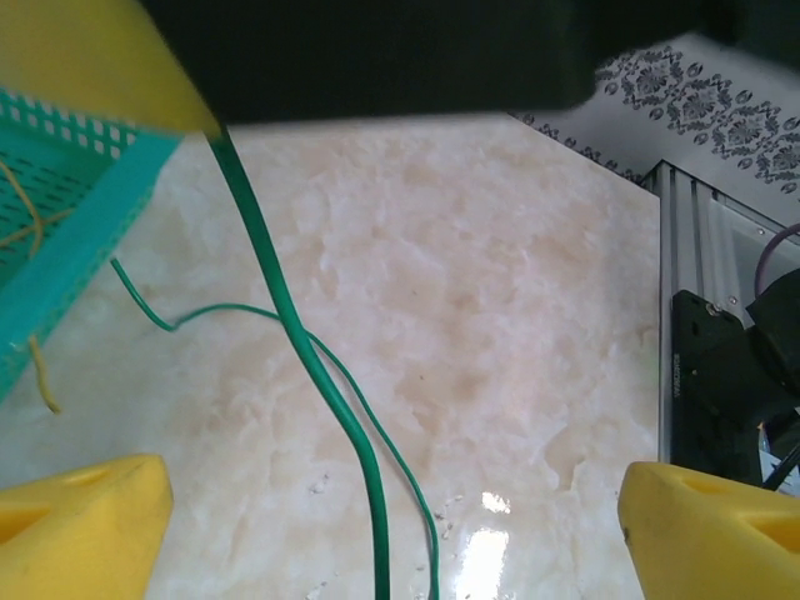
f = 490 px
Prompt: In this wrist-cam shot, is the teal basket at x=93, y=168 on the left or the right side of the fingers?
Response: Should be left.

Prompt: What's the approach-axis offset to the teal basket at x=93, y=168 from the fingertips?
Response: About 256 millimetres.

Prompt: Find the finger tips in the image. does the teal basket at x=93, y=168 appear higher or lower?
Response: In the image, the teal basket at x=93, y=168 appears higher than the finger tips.

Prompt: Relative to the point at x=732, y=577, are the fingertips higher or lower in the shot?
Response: The fingertips are higher in the shot.

